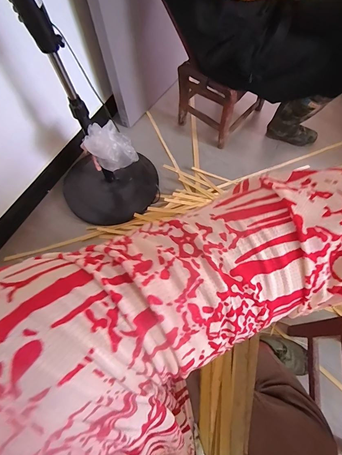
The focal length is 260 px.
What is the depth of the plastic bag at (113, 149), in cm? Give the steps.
Endpoints: (89, 125), (128, 166)
True size ≈ 19.1 cm
Apparent size = √((128 - 89)² + (166 - 125)²) = 57 px
Distance = focal length · true size / apparent size = 260 · 19.1 / 57 = 87.1 cm
